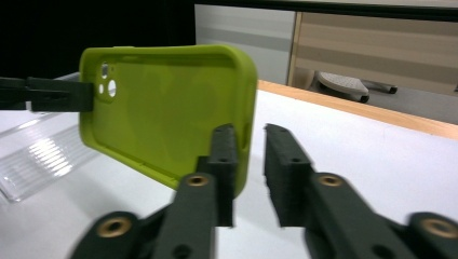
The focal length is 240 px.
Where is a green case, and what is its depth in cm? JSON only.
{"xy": [184, 93], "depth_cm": 13.8}
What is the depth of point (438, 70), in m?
1.095
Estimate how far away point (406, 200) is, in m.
0.237
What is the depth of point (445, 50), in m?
1.044
